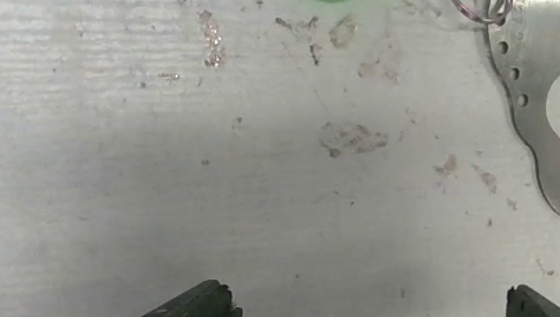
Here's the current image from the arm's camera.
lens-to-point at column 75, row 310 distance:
17.6 centimeters.
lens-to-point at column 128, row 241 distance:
17.8 centimeters.
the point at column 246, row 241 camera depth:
18.4 centimeters.
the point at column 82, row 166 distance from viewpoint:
17.4 centimeters.
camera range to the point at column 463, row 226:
19.9 centimeters.
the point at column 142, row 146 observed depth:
17.7 centimeters.
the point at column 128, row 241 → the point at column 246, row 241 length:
3.3 centimeters.
